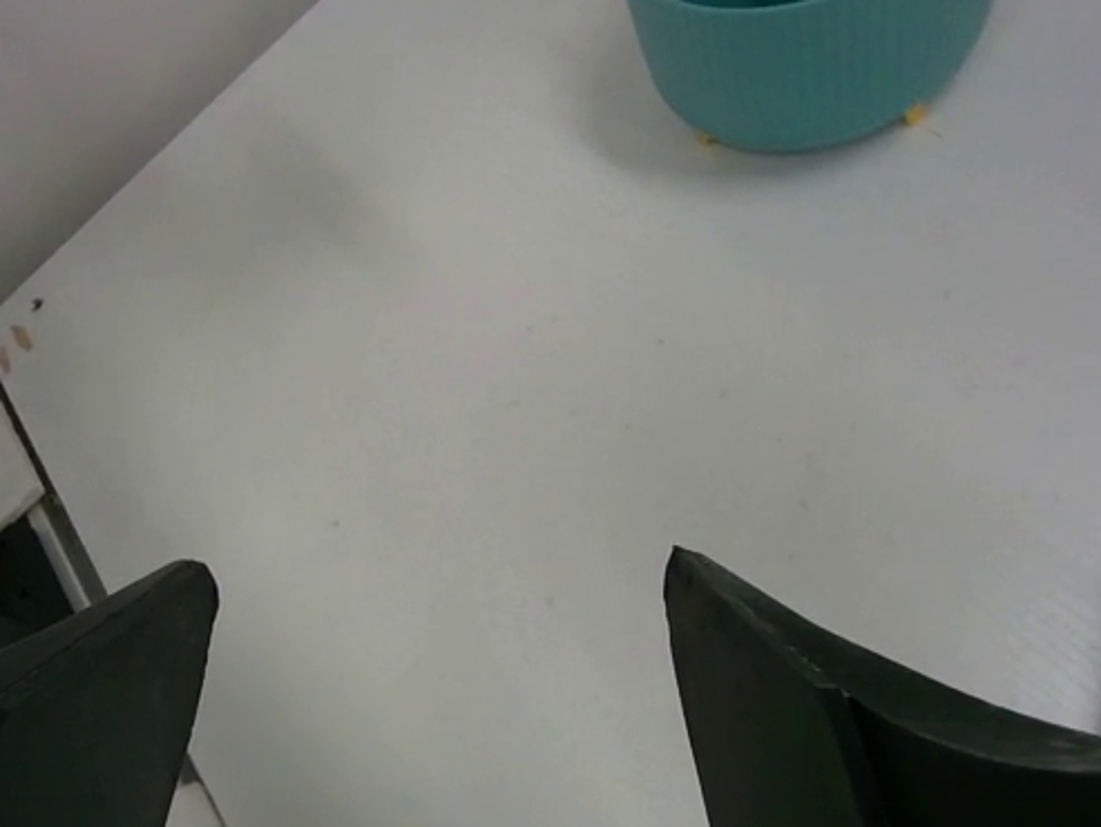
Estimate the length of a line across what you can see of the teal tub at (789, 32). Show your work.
True size ≈ 13.2 cm
Edge pixels: (639, 35), (977, 35)
Size in the image = 977 - 639 = 338 px
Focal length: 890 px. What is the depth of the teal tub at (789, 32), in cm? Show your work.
Distance = focal length × true size / size in the image = 890 × 13.2 / 338 = 34.8 cm
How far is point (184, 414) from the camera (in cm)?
48.2
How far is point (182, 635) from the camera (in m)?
0.134
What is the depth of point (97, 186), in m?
0.618
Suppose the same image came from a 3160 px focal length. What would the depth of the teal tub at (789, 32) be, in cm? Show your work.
Distance = focal length × true size / size in the image = 3160 × 13.2 / 338 = 123.4 cm
